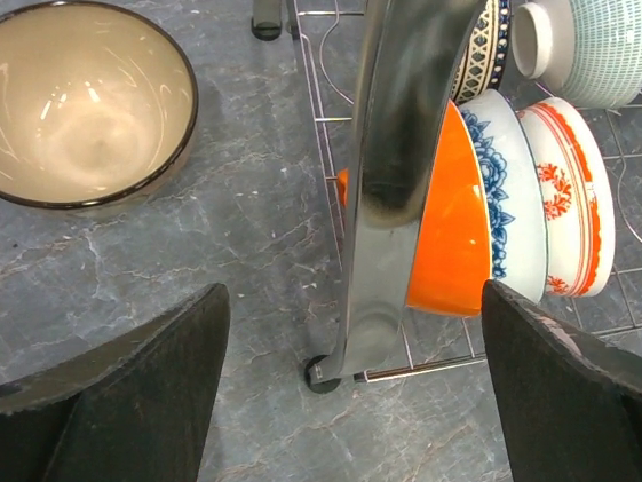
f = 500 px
**So how far away from us is the spot at (163, 173) in this picture in cm? Digits only.**
27.2

**farther from camera: the spot at (518, 427) than the spot at (239, 300)?**
No

**what's the gap in depth from the spot at (484, 309) to the spot at (302, 223)
[cm] Digits only.**
20.2

**how far away is the spot at (163, 173) from the spot at (518, 427)
[cm] Digits only.**
22.1

**Between the spot at (484, 309) and the spot at (620, 336), what's the distance in cm? Digits only.**
27.4

